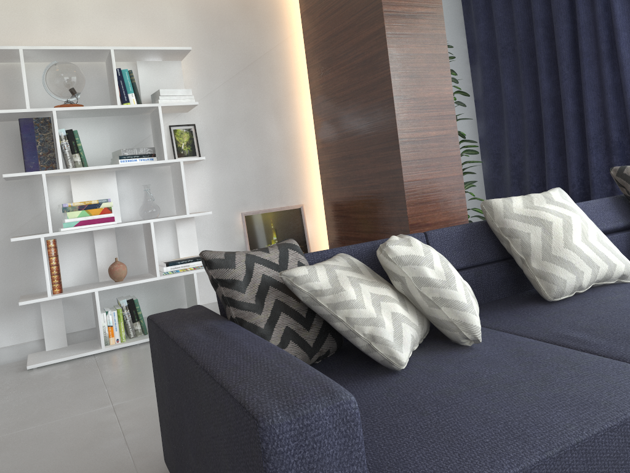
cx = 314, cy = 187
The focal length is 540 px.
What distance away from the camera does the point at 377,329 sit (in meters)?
1.44

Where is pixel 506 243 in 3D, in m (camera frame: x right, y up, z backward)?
(0.73, -0.21, -2.08)

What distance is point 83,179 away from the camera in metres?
3.45

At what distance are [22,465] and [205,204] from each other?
7.04 feet

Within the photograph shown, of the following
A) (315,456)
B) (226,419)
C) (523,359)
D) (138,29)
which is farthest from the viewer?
(138,29)

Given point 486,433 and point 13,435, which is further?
point 13,435

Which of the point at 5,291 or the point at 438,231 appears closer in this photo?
the point at 438,231

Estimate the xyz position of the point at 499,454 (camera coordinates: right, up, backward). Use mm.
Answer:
(339, -488, -997)

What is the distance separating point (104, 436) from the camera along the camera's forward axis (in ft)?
6.66

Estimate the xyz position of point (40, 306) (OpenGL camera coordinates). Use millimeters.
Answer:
(-1688, -727, -3340)

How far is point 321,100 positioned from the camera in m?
3.96

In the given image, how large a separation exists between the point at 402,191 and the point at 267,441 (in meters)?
2.49

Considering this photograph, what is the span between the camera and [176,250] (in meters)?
3.73

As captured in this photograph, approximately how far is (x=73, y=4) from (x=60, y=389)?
2.36 m

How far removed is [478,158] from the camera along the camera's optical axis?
4.83 meters

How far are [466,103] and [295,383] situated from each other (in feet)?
13.9

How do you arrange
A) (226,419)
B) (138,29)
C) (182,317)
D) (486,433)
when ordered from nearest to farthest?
(226,419), (486,433), (182,317), (138,29)

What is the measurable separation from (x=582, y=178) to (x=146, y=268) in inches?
125

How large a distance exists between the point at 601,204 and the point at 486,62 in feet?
7.75

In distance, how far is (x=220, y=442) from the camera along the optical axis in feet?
3.38

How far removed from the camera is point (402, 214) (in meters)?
3.23

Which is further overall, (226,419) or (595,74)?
(595,74)

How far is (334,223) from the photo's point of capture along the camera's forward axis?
157 inches
